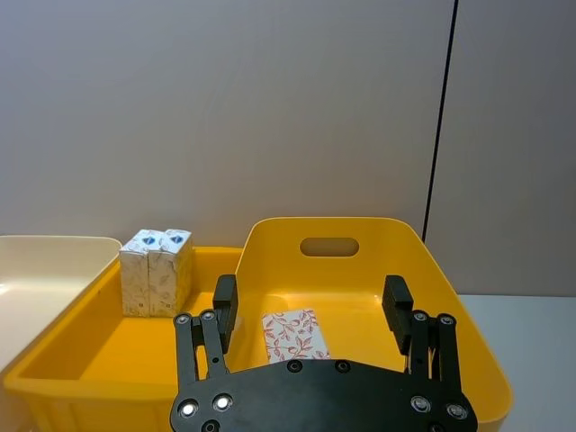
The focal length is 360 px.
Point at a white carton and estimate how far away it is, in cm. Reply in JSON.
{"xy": [171, 258], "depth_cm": 42.3}
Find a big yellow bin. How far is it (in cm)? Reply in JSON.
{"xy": [99, 373], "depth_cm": 37.9}
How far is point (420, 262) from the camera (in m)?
0.400
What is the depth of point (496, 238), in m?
0.475
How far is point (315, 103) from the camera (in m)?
0.422
